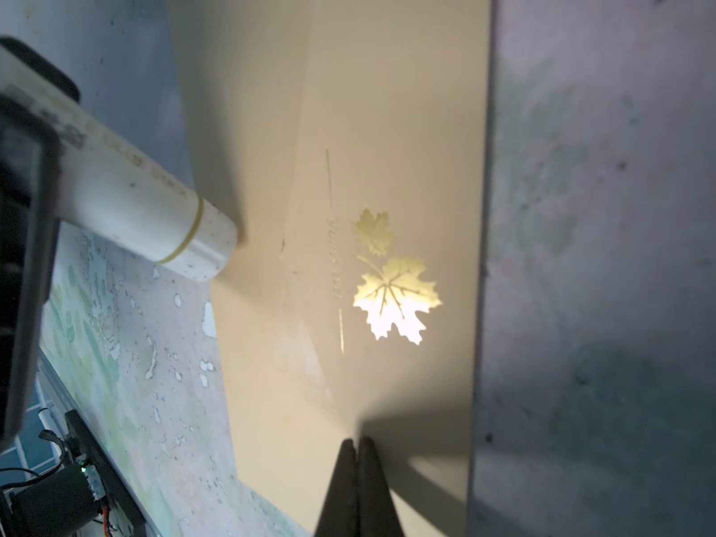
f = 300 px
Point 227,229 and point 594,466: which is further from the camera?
Point 227,229.
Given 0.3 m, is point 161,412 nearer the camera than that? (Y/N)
Y.
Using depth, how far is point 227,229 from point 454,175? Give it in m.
Approximately 0.073 m.
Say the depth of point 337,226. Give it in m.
Approximately 0.085 m.
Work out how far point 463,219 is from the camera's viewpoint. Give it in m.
Approximately 0.066 m.
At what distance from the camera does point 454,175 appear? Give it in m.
Approximately 0.065 m.
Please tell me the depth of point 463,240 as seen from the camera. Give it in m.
Approximately 0.067 m.
